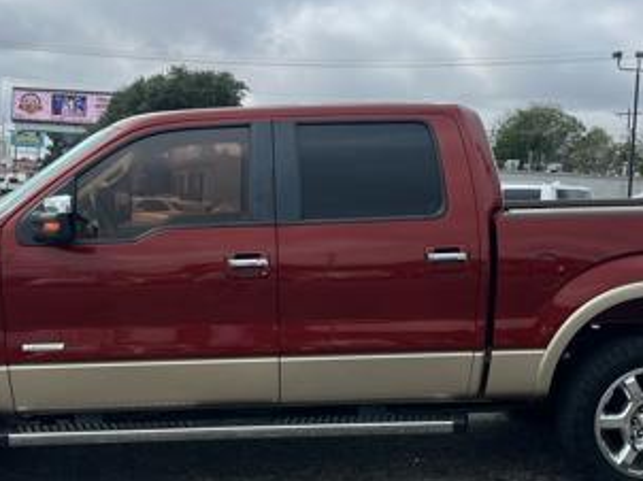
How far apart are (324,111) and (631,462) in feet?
7.62

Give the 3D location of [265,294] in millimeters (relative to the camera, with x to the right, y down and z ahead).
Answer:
(-270, 260, 4604)

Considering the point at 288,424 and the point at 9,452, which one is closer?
the point at 288,424

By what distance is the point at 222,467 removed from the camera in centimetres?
525

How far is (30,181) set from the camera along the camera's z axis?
4819 mm

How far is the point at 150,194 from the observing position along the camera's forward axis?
467 centimetres

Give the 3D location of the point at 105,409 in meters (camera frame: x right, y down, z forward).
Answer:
(-1.05, 0.82, 4.63)

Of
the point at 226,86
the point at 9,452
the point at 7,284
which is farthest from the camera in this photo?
the point at 226,86

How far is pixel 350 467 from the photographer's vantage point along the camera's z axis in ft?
17.4

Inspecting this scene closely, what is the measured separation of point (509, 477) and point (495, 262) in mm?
1245

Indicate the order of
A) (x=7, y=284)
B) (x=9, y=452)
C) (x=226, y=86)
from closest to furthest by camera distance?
(x=7, y=284), (x=9, y=452), (x=226, y=86)

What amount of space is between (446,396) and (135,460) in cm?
181

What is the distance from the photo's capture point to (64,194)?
4.63 m

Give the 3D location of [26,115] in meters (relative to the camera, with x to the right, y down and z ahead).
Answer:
(-23.28, -9.78, 76.61)

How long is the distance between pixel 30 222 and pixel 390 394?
192cm

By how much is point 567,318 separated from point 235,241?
166 cm

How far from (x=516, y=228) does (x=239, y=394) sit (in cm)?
157

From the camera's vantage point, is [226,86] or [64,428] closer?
[64,428]

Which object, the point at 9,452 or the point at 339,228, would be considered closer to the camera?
the point at 339,228

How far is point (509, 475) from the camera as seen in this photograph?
204 inches

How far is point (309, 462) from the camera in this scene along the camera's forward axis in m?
5.37

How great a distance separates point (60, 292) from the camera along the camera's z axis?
14.9ft

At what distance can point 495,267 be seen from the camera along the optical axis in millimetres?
4731
